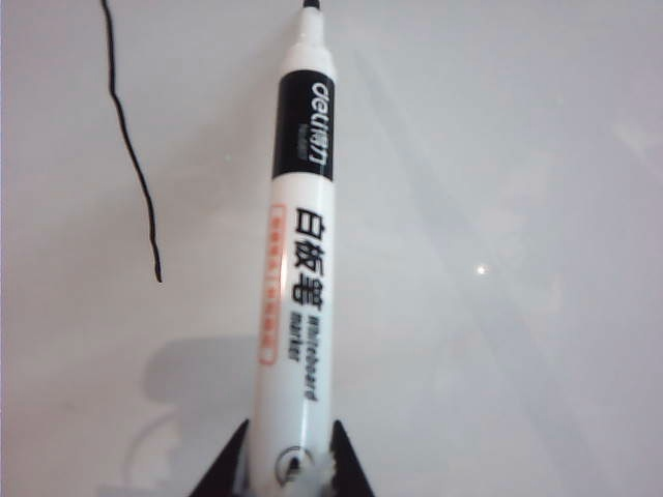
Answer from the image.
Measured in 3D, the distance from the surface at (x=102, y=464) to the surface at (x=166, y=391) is 9 cm.
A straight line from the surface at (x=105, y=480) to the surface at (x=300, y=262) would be 27 cm long.
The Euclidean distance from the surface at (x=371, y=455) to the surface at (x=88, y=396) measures 15 cm.
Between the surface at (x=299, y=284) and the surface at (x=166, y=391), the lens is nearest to the surface at (x=299, y=284).
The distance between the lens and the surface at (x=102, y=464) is 28 cm.
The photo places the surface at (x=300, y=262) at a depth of 10 cm.
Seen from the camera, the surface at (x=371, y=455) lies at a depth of 22 cm.
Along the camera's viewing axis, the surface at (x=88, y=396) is 26 cm out.
